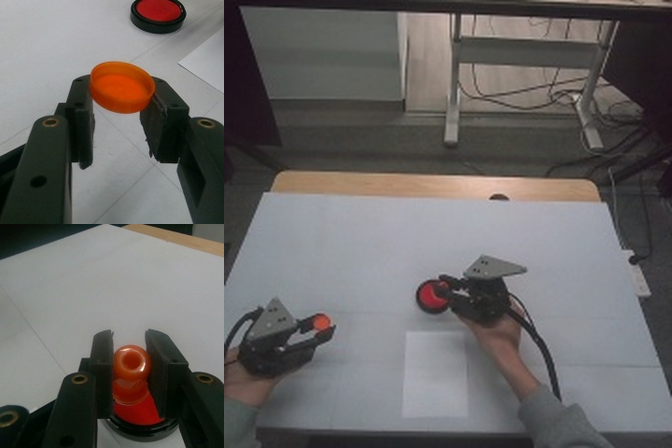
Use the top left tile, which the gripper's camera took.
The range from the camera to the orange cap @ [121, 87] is 10.6 cm.
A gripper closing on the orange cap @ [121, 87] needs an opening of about 3.3 cm.
